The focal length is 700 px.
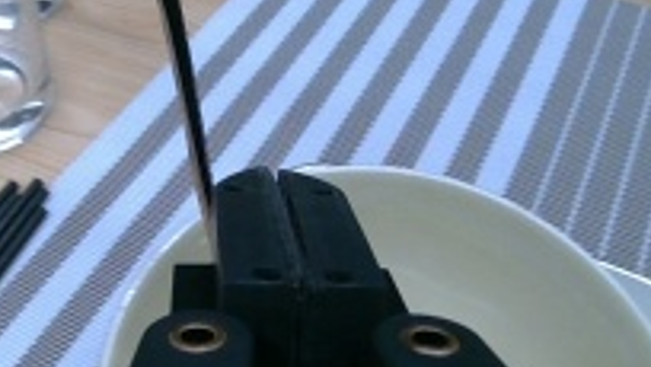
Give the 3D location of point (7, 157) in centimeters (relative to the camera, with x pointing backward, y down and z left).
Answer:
(-26.2, -1.1, 12.7)

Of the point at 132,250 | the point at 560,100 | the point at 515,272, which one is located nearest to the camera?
the point at 515,272

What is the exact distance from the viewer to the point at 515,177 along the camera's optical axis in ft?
0.92

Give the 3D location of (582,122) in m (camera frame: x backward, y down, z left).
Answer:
(-0.301, -0.024, -0.102)

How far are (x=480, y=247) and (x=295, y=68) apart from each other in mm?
152

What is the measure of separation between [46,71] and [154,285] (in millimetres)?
151

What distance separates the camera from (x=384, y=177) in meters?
0.18

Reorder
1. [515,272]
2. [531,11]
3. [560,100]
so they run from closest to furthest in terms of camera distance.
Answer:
[515,272] < [560,100] < [531,11]

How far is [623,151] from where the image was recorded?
29.2 cm

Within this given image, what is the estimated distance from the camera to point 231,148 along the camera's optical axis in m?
0.28

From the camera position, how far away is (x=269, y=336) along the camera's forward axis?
0.265ft

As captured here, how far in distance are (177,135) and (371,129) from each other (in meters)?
0.08

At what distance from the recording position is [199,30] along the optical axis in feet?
1.05

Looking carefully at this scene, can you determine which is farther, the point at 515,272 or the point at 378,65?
the point at 378,65

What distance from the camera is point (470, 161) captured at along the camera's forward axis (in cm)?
28.2

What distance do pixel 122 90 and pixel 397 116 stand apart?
0.12 m

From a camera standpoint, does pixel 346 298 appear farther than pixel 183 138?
No

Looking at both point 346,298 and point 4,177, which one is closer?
point 346,298

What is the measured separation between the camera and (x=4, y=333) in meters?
0.21

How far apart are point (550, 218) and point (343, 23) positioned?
0.429ft

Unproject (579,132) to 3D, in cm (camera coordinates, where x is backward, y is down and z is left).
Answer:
(-29.7, -2.0, -9.9)

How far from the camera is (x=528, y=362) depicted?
18.6 cm

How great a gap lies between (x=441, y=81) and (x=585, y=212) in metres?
0.08
